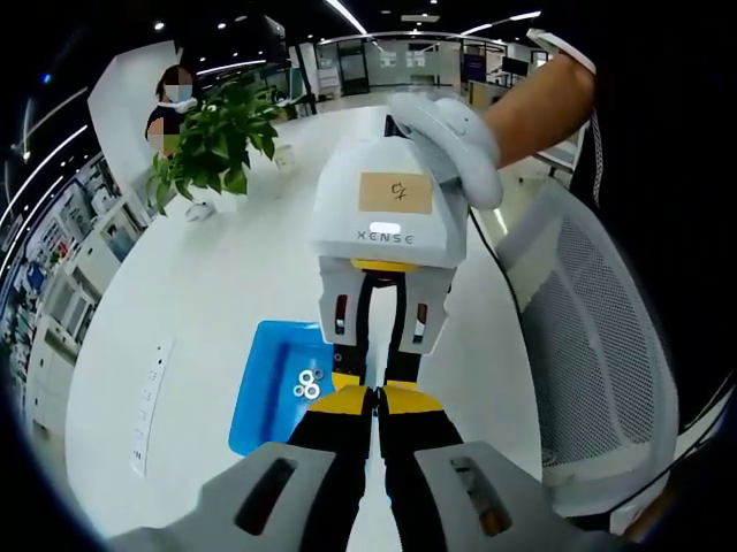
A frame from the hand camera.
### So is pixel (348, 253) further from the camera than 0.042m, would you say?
yes

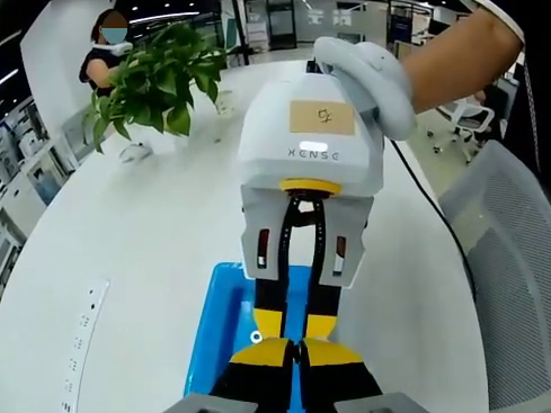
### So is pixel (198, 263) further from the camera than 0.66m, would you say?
no

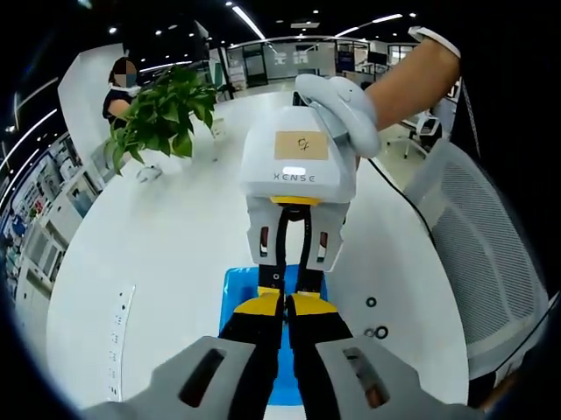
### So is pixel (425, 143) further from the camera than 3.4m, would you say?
no

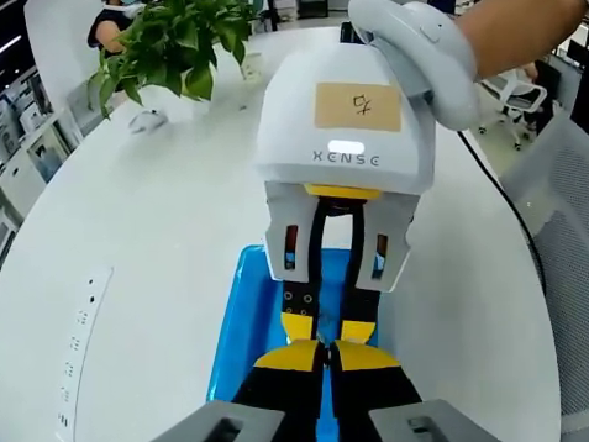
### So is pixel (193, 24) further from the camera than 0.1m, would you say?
yes

